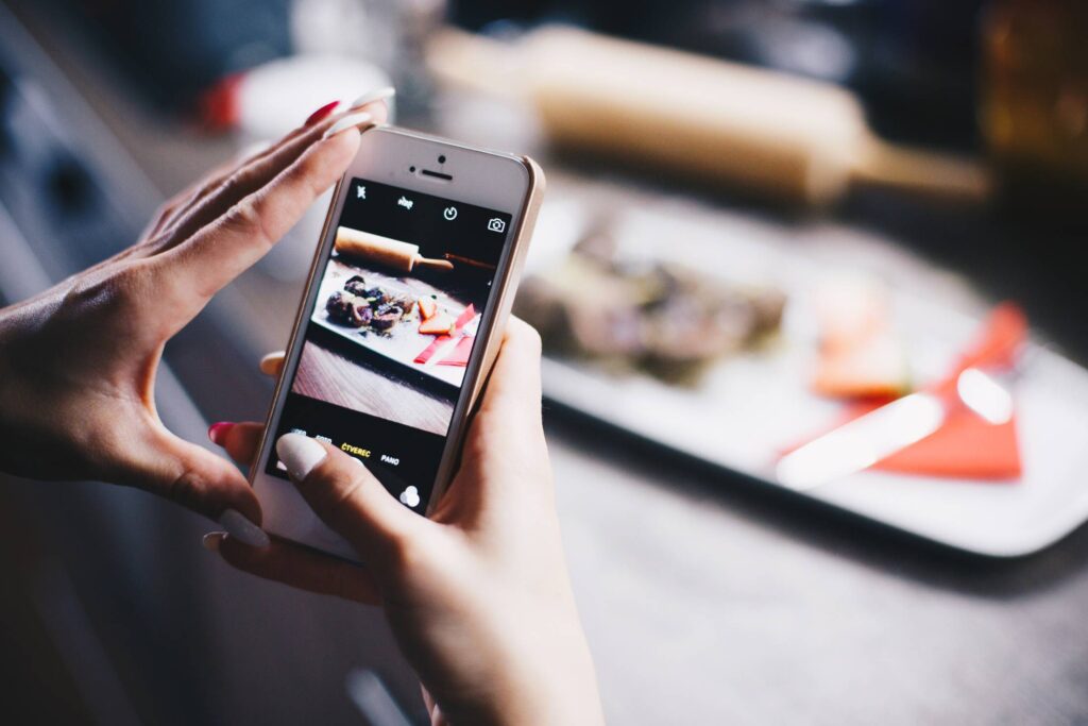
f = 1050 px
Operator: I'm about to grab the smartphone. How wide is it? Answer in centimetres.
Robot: 6.4 cm
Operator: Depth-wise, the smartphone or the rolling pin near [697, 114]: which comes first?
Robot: The nearer one is the smartphone.
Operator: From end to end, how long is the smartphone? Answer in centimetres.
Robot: It's 13.8 cm long.
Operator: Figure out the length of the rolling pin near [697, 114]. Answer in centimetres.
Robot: I make the rolling pin near [697, 114] about 34.8 cm.
